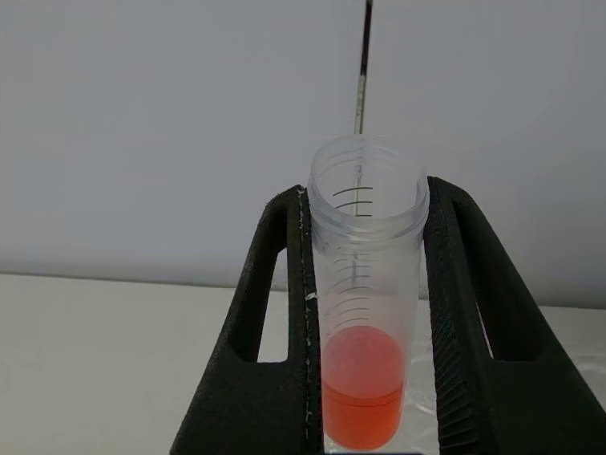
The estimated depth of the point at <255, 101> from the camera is 29.3 centimetres.
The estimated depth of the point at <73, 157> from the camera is 32.4 centimetres.
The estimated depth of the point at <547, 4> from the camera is 25.0 centimetres.
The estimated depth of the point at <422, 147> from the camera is 30.4 centimetres.
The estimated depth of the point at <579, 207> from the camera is 32.2 centimetres.
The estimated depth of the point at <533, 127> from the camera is 29.1 centimetres.
